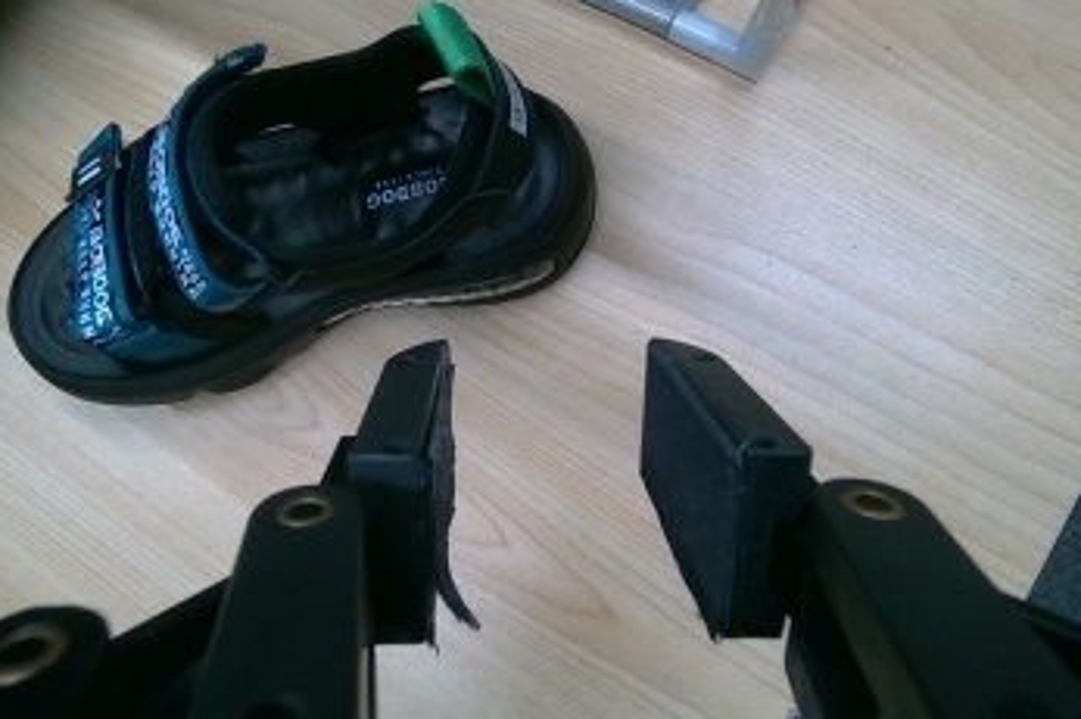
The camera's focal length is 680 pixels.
Operator: Packing a shelf left to right in the order shown in the photo, does the green insert at (x=443, y=23) go in after or before the blue instep strap at (x=129, y=337)?
Robot: After
Operator: Which way could the blue instep strap at (x=129, y=337) slide in the image and risk hitting the green insert at (x=443, y=23), right or left?
Robot: Right
Operator: If a horizontal line swept down the image from its top edge, which would it touch first, the blue instep strap at (x=129, y=337) or the sandal at (x=350, y=182)?
Robot: The sandal
Operator: Is there more horizontal room between the sandal at (x=350, y=182) and the left edge of the photo than between it and the right edge?
Robot: No
